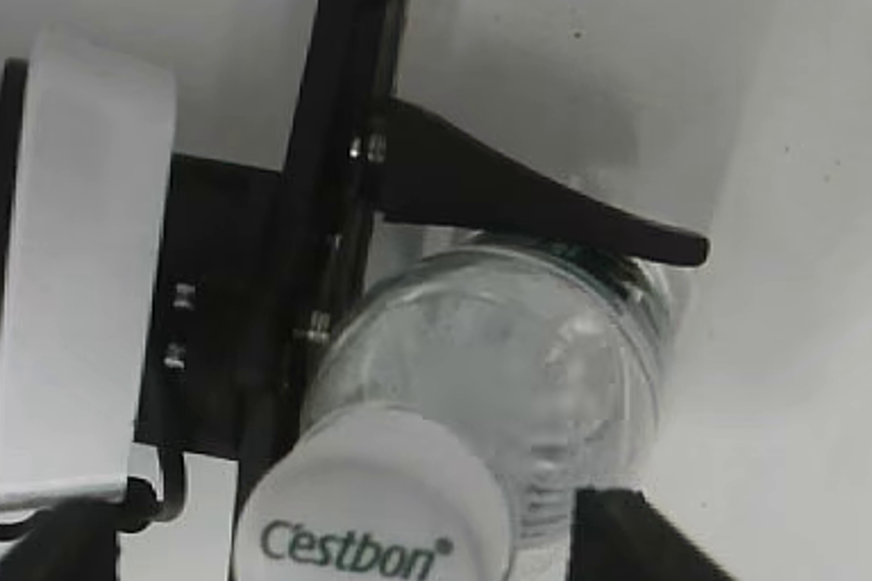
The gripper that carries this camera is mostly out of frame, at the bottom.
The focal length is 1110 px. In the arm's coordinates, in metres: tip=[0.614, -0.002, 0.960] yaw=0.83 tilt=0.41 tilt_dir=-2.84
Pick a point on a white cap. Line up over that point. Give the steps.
White cap: pixel (373, 543)
Where the gripper would land: (345, 575)
Offset right in the picture ~ 0.005 m
Offset up in the picture ~ 0.006 m
Picture right, in the arm's axes = (cos(yaw), sin(yaw)) = (cos(0.83), sin(0.83)) = (0.675, 0.738)
Picture up, in the arm's axes = (-sin(yaw), cos(yaw)) = (-0.738, 0.675)
Move = offset right * picture right + offset up * picture up = 0.005 * (0.675, 0.738) + 0.006 * (-0.738, 0.675) = (-0.001, 0.008) m
New position = tip + move = (0.614, -0.002) + (-0.001, 0.008) = (0.613, 0.006) m
Length of the move = sqrt((-0.001)**2 + 0.008**2) = 0.008 m
Lined up before moving (within 0.02 m)? 0.008 < 0.02, so yes
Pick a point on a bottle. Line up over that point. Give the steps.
Bottle: pixel (489, 384)
Where the gripper would land: (345, 575)
Offset right in the picture ~ 0.004 m
Offset up in the picture ~ 0.009 m
Picture right, in the arm's axes = (cos(yaw), sin(yaw)) = (cos(0.83), sin(0.83)) = (0.675, 0.738)
Picture up, in the arm's axes = (-sin(yaw), cos(yaw)) = (-0.738, 0.675)
Move = offset right * picture right + offset up * picture up = 0.004 * (0.675, 0.738) + 0.009 * (-0.738, 0.675) = (-0.004, 0.009) m
New position = tip + move = (0.614, -0.002) + (-0.004, 0.009) = (0.610, 0.007) m
Length of the move = sqrt((-0.004)**2 + 0.009**2) = 0.010 m
Lined up before moving (within 0.02 m)? 0.010 < 0.02, so yes
